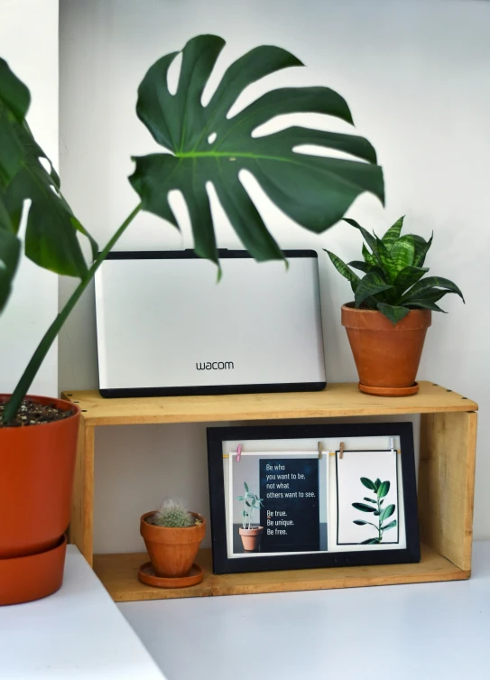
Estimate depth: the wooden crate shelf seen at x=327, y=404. 162.2 cm from the camera.
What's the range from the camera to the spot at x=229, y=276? The spot at x=229, y=276 sits about 169.1 cm away.
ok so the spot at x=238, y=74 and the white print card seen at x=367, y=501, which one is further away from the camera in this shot The white print card seen at x=367, y=501 lies farther out.
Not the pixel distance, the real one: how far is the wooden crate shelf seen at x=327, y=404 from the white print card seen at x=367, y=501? It's about 14.6 cm.
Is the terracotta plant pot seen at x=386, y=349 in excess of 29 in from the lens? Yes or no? Yes
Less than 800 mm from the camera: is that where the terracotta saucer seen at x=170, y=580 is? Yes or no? No
